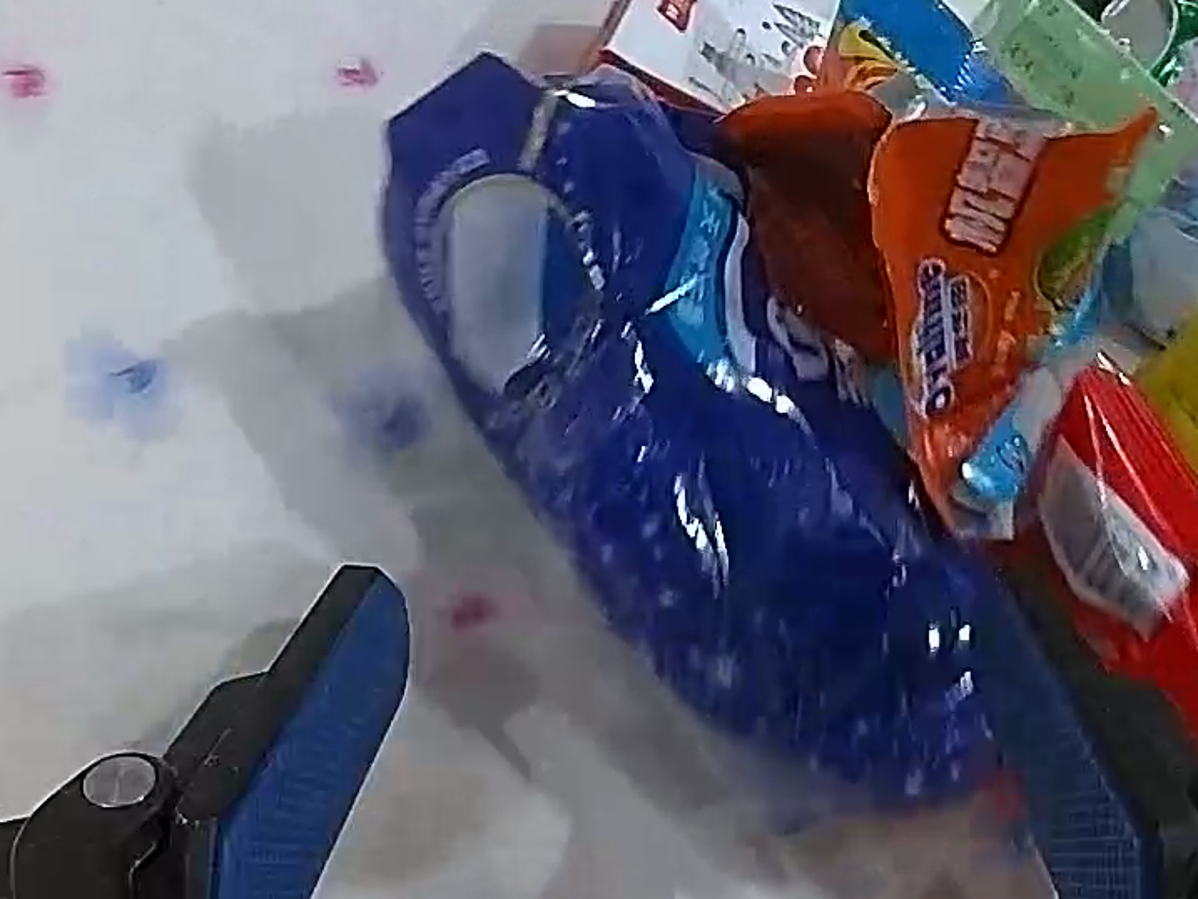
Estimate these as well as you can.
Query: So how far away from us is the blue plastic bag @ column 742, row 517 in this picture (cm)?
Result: Maybe 11.8 cm.
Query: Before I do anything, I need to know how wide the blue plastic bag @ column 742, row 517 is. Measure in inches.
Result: Roughly 1.6 in.
